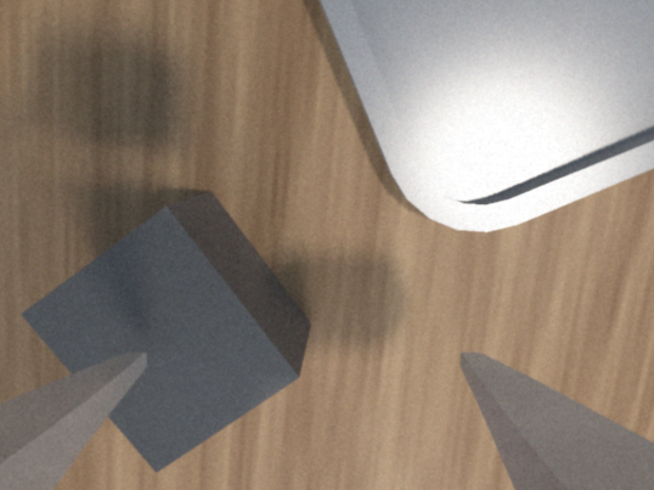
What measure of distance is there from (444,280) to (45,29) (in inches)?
5.60

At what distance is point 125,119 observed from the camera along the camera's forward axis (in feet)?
0.495

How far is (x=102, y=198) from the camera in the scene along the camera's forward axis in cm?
15.6

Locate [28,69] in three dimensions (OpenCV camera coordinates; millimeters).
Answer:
(-89, -53, 149)

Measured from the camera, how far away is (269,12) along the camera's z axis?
0.142m

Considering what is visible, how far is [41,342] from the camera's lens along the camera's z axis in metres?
0.167

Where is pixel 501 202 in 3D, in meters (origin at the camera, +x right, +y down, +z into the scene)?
(0.049, -0.012, 0.136)

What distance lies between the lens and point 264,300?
0.136 meters

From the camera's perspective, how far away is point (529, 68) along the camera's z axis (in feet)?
0.456

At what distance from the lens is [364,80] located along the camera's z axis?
0.432 feet

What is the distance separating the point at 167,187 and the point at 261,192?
30 millimetres

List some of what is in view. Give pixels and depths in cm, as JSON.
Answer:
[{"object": "block", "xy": [182, 324], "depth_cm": 12.3}]

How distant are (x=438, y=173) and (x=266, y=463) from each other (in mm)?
114

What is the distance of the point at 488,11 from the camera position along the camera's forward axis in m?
0.136

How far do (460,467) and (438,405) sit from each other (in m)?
0.024
